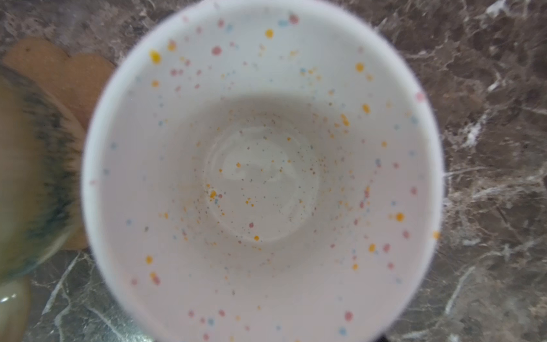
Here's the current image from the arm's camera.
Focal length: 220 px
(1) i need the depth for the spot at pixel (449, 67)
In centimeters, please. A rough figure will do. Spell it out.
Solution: Seventeen centimetres.
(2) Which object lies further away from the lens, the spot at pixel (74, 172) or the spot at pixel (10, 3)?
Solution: The spot at pixel (10, 3).
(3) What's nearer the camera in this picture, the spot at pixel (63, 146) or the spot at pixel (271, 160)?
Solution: The spot at pixel (63, 146).
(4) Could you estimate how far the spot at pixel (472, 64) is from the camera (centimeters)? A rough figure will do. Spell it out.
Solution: Seventeen centimetres.
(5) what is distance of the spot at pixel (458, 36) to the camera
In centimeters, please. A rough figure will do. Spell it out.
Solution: Seventeen centimetres.
